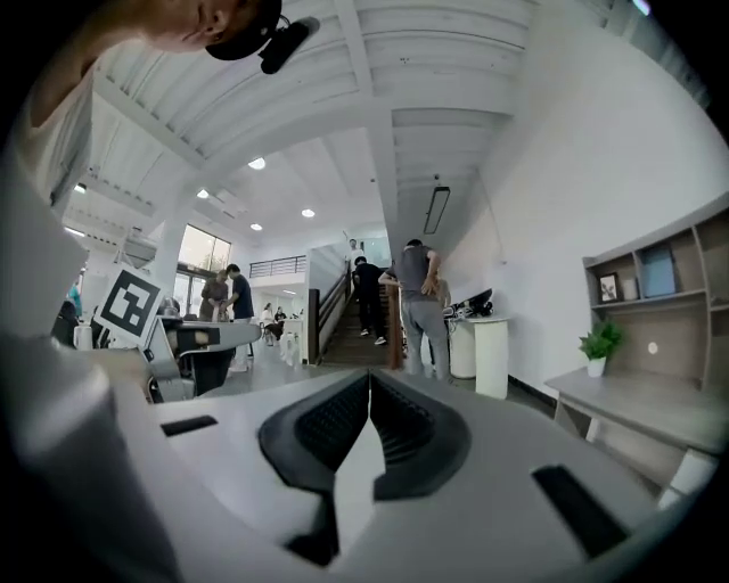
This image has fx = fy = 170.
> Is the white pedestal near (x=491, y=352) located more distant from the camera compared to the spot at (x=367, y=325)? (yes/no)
No
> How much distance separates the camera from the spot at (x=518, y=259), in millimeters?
1247 millimeters
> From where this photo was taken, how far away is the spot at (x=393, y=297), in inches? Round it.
99 inches
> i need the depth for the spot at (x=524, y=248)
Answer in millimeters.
1155 millimeters
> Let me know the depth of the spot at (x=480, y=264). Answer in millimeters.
2057 millimeters
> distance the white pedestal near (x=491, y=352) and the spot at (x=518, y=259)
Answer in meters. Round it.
0.86 meters
